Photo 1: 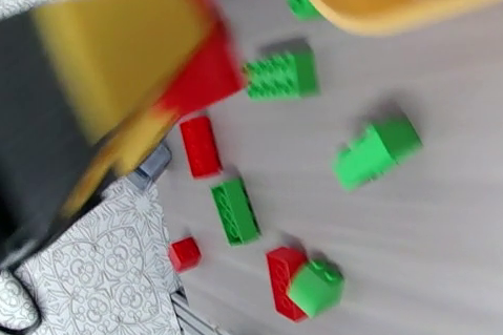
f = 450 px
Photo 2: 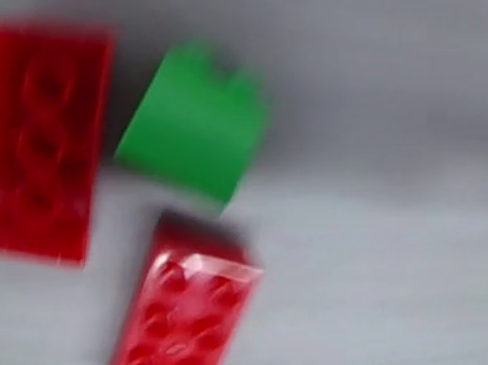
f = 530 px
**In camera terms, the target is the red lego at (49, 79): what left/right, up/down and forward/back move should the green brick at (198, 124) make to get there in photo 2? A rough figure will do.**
4 centimeters left, 1 centimeter up, 0 centimeters forward

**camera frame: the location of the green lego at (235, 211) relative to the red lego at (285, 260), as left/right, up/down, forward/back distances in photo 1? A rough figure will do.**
5 centimeters left, 4 centimeters up, 5 centimeters forward

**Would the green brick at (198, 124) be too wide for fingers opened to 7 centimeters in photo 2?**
Nope

